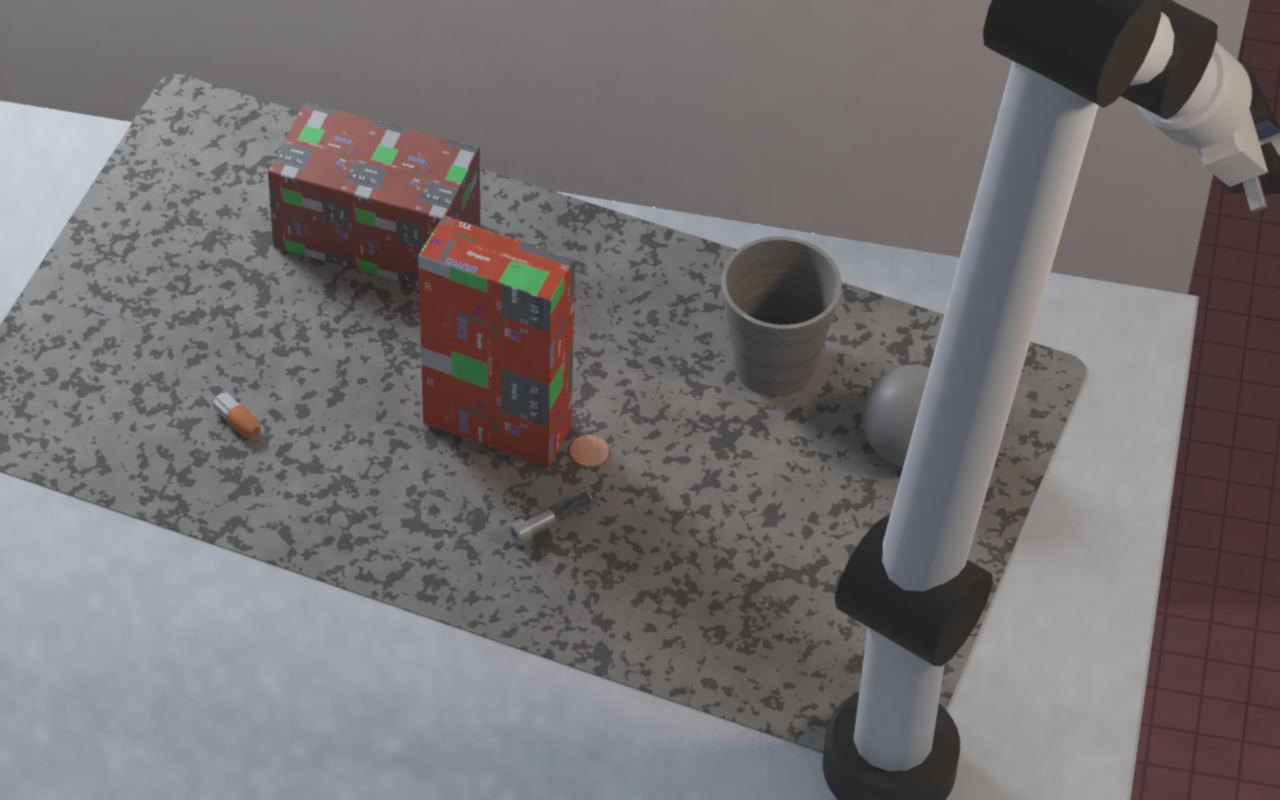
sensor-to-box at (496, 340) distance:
8.0 feet.
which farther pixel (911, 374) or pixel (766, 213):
Pixel (766, 213).
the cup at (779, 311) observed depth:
8.5 feet.
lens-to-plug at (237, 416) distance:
8.3 feet.
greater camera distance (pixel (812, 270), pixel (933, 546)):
Pixel (812, 270).
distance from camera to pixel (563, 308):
8.0 feet.
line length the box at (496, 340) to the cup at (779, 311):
0.8 feet.
